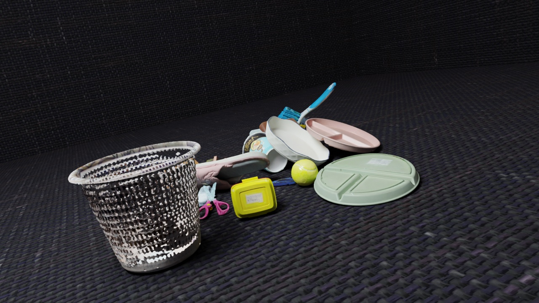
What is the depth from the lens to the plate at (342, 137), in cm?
115.8
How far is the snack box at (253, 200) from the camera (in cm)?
83.8
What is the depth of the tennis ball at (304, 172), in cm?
94.3
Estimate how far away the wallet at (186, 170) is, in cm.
119.7
